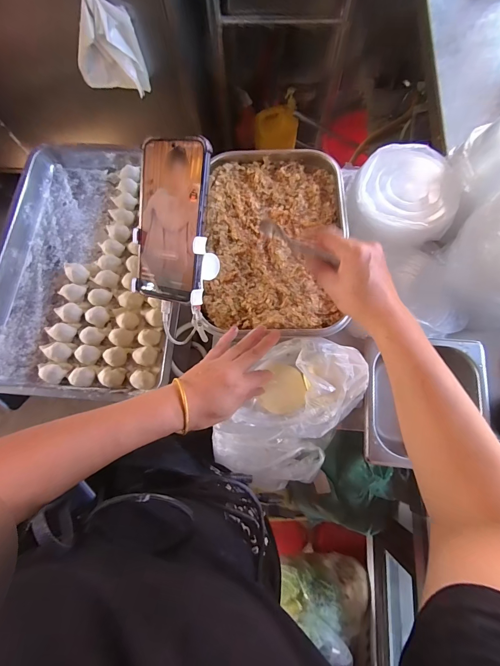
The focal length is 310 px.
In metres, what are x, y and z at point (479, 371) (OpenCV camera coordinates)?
(0.311, 0.052, 0.427)

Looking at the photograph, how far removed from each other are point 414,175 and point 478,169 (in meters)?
0.08

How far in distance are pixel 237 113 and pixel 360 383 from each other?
149.3 centimetres

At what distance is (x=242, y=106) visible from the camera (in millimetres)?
1424

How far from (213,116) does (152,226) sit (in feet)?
3.72

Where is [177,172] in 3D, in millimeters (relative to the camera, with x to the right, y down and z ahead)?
(-73, -161, 314)

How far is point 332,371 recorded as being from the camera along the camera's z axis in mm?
416

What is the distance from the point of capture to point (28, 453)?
0.854 feet

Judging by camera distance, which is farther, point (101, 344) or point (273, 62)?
point (273, 62)

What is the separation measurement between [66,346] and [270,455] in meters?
0.43

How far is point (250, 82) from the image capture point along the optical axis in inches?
54.11

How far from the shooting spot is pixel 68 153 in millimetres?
656

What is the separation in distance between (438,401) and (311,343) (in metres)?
0.17

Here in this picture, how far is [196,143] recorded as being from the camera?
0.989ft

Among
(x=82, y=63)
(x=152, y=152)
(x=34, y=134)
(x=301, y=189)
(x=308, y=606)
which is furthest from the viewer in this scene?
(x=34, y=134)

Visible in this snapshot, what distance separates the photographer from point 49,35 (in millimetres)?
1015

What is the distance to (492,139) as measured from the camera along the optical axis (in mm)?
437

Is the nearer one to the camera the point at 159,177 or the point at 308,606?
the point at 159,177

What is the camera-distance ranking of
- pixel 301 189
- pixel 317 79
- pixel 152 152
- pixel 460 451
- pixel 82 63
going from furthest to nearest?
pixel 317 79, pixel 82 63, pixel 301 189, pixel 152 152, pixel 460 451

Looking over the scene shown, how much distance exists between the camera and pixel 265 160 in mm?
512

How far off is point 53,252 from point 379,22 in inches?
55.62

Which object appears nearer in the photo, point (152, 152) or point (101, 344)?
point (152, 152)

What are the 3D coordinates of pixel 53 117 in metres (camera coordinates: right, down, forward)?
(-0.755, -0.831, 1.204)
